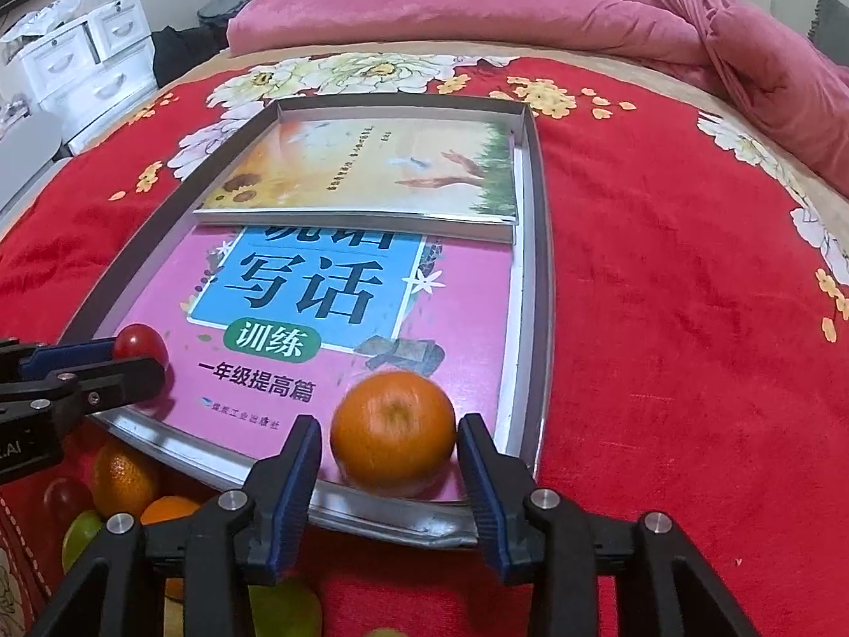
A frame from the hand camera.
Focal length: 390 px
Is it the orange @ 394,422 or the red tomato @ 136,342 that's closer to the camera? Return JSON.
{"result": "orange"}
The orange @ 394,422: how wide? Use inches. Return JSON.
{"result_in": 1.5}
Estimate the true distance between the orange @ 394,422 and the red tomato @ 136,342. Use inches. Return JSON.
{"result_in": 4.8}
